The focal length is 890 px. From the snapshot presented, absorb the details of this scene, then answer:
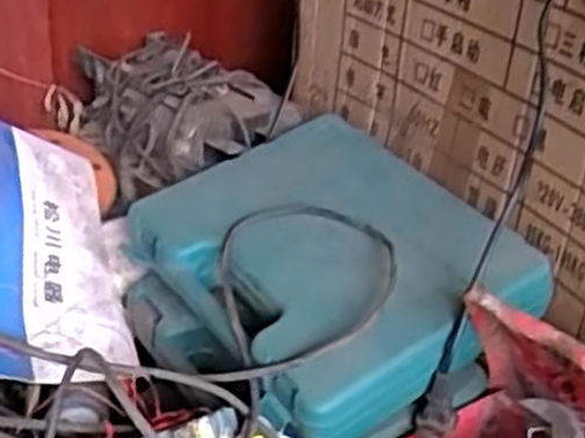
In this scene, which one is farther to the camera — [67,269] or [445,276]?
[67,269]

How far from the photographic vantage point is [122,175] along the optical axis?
0.838 m

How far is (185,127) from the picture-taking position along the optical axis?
0.782 m

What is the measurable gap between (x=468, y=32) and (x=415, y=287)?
0.706ft

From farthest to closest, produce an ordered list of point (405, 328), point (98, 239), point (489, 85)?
point (98, 239)
point (489, 85)
point (405, 328)

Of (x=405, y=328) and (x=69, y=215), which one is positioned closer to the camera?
(x=405, y=328)

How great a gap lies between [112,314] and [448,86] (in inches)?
13.05

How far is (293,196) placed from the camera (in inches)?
27.91

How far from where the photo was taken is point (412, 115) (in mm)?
769

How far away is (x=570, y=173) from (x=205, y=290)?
0.911 feet

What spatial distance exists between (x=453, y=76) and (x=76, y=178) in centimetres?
32.4

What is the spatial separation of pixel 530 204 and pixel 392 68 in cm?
19.5

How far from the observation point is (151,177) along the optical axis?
2.594 feet

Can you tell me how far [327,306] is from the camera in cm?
60.4

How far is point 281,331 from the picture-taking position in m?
0.596

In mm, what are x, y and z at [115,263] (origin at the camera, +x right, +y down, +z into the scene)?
(-150, 38, 760)

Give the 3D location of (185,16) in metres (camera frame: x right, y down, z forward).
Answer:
(-0.129, -0.246, 1.077)

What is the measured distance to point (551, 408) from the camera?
0.578 m

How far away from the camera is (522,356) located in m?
0.604

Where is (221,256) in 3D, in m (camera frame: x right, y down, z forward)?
(-0.053, 0.028, 0.668)

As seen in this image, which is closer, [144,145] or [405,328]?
[405,328]

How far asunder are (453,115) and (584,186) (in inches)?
5.72

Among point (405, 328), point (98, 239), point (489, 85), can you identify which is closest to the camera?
point (405, 328)
